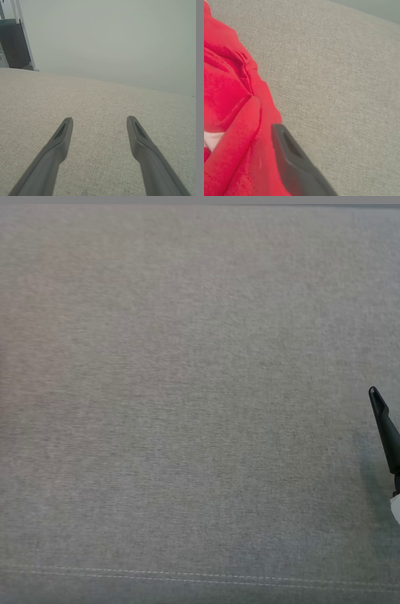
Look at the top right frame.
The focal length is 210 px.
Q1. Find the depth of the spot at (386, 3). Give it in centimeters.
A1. 69.8

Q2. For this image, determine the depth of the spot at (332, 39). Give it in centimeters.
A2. 32.6

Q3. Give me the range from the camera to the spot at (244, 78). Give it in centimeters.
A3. 15.8

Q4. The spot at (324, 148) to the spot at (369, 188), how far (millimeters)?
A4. 59

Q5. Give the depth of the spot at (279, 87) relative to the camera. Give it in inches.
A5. 9.7

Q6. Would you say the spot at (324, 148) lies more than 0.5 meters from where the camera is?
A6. No.

